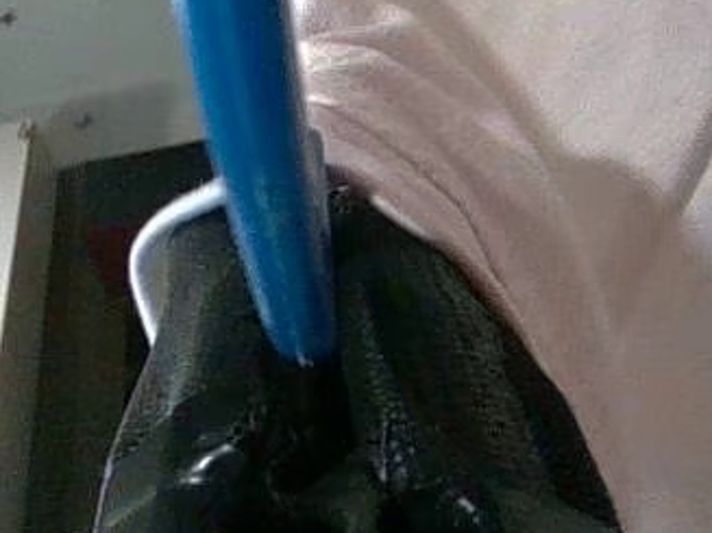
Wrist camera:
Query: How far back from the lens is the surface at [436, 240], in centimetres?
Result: I'd estimate 7.6 centimetres.
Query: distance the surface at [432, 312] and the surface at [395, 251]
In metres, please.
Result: The distance is about 0.006 metres.
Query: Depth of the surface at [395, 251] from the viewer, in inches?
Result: The surface at [395, 251] sits about 2.8 inches away.
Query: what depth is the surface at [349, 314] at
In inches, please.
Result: Its depth is about 2.7 inches.
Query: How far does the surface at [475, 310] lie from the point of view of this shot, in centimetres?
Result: Its depth is about 7.1 centimetres.
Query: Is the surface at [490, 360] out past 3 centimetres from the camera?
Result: Yes
